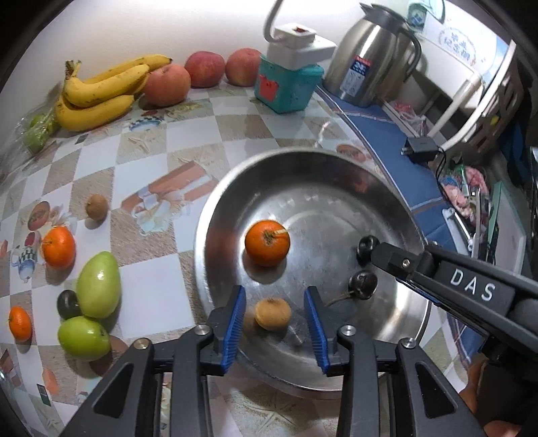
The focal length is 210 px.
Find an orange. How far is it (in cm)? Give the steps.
Location: (267, 242)
Endpoints: (267, 220), (267, 267)
Size in the image = 267 - 220 = 47 px
Real size ≈ 3.6 cm
Depth = focal length * real size / size in the image = 210 * 3.6 / 47 = 16.1 cm
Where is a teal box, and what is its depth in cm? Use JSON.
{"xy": [286, 87], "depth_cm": 23.2}
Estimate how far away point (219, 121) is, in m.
0.237
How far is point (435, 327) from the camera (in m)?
0.185
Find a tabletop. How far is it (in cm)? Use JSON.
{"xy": [202, 134], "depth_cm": 22.0}
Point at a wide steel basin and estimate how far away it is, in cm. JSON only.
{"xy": [215, 242], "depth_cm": 14.9}
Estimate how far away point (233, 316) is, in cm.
9.0
